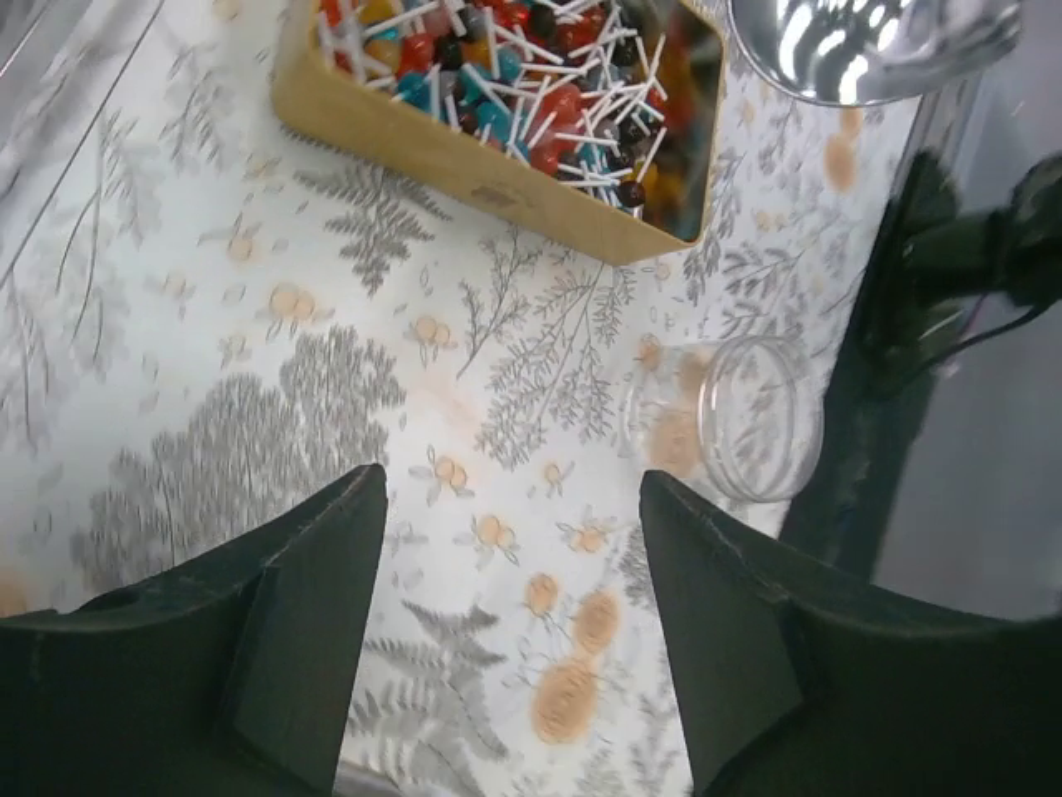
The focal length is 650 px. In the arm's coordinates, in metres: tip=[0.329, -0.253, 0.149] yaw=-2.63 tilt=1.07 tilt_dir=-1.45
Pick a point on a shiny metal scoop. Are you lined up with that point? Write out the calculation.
Shiny metal scoop: at (835, 65)
Going straight down, the gripper lands at: (329, 467)
Gap right in the image ≈ 0.106 m
Gap up in the image ≈ 0.128 m
Image right, in the arm's axes = (cos(yaw), sin(yaw)) = (cos(-2.63), sin(-2.63)) = (-0.872, -0.490)
Image up, in the arm's axes = (-sin(yaw), cos(yaw)) = (0.490, -0.872)
Move = gap right · image right + gap up · image up = 0.106 · (-0.872, -0.490) + 0.128 · (0.490, -0.872) = (-0.030, -0.164) m
Goal = tip + move = (0.329, -0.253) + (-0.030, -0.164) = (0.299, -0.417) m
Length of the move = √((-0.030)² + (-0.164)²) = 0.167 m
Lined up (within 0.02 m)? 0.167 ≥ 0.02, so no
